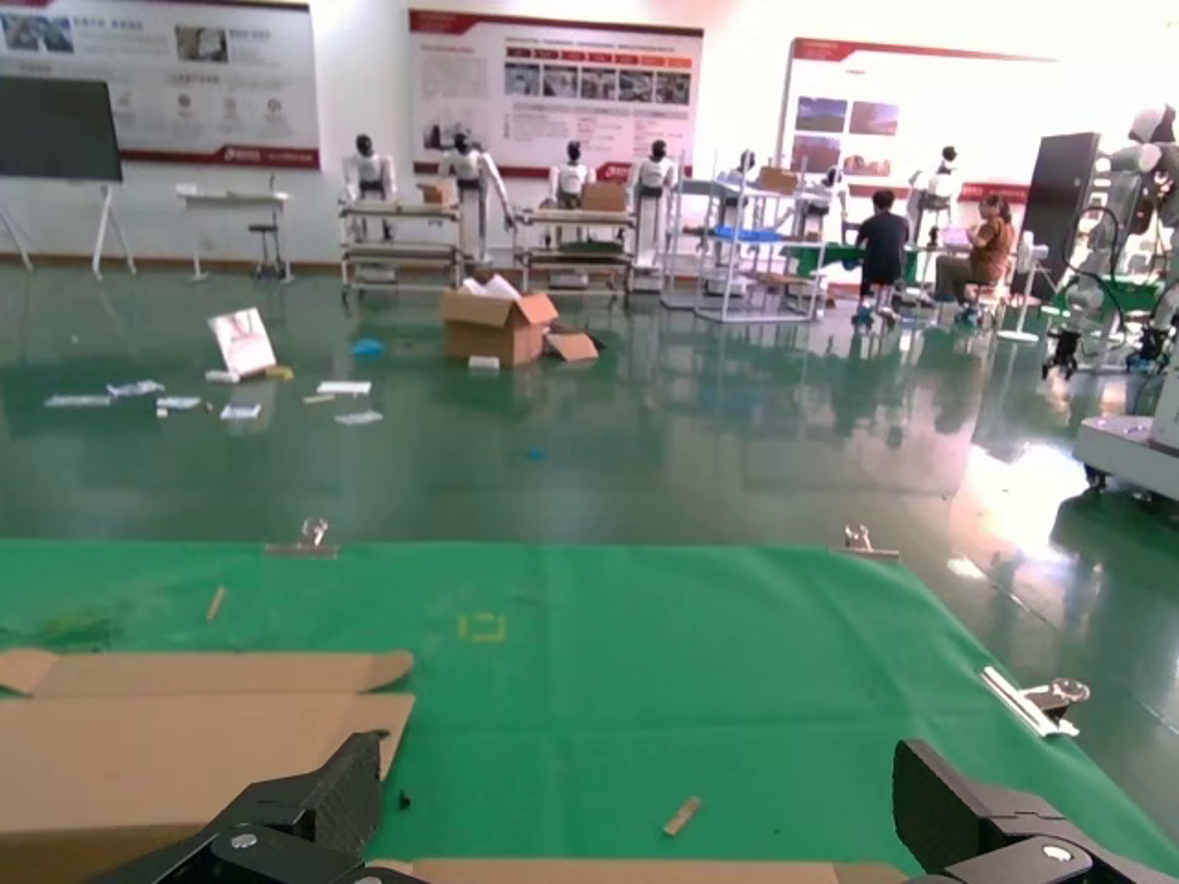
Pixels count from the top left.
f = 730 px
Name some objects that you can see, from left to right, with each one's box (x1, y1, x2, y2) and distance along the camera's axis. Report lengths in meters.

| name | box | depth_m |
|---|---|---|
| white poster board | [0, 0, 321, 169] | 6.023 |
| brown cardboard box | [0, 650, 414, 884] | 0.441 |
| black display screen | [0, 77, 123, 182] | 6.042 |
| white poster board | [208, 308, 276, 378] | 3.930 |
| white metal rack | [339, 201, 462, 297] | 6.432 |
| white humanoid robot | [343, 134, 396, 241] | 6.431 |
| white poster board | [409, 9, 704, 180] | 6.291 |
| brown cardboard box | [418, 179, 459, 206] | 6.497 |
| white humanoid robot | [438, 133, 514, 262] | 6.471 |
| brown cardboard box | [440, 291, 558, 365] | 4.303 |
| brown cardboard box | [582, 182, 626, 212] | 6.627 |
| white humanoid robot | [626, 140, 678, 291] | 6.563 |
| brown cardboard box | [757, 166, 798, 193] | 6.160 |
| white poster board | [779, 39, 1085, 203] | 6.241 |
| white humanoid robot | [906, 145, 962, 247] | 6.373 |

